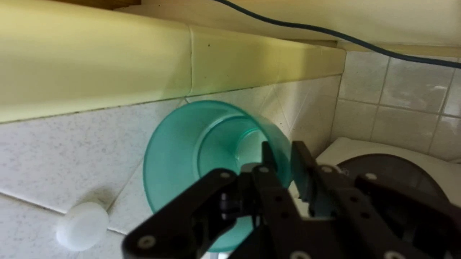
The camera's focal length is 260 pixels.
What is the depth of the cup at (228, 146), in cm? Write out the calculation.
Real size ≈ 10.2 cm
Opposite edges: (144, 163), (285, 136)
Size in pixels = sqrt((285 - 144)^2 + (163 - 136)^2) = 144 px
Distance = focal length * real size / size in pixels = 260 * 10.2 / 144 = 18.4 cm
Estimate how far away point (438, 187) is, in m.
0.408
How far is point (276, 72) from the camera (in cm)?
31.5
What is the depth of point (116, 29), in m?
0.144
